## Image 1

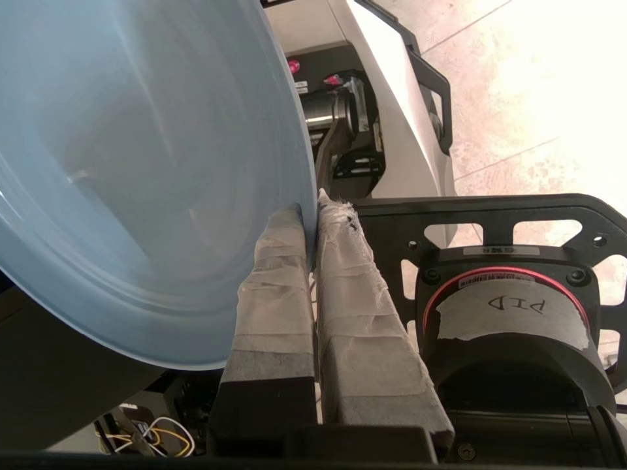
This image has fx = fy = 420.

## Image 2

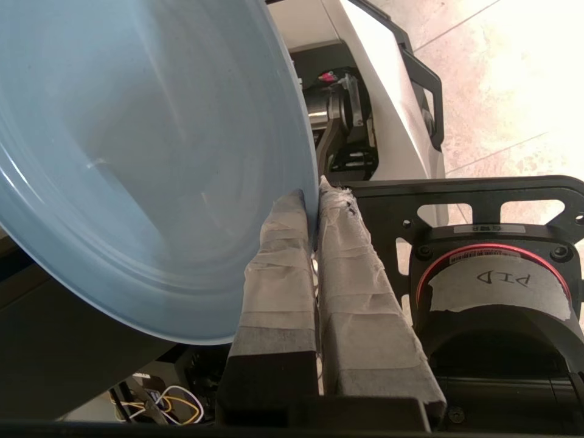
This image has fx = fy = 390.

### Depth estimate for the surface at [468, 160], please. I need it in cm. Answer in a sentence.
The surface at [468, 160] sits about 107.7 centimeters away.

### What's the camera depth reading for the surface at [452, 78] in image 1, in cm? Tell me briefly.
101.7 centimeters.

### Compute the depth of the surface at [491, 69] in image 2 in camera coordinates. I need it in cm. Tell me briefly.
Estimated at 94.4 centimeters.

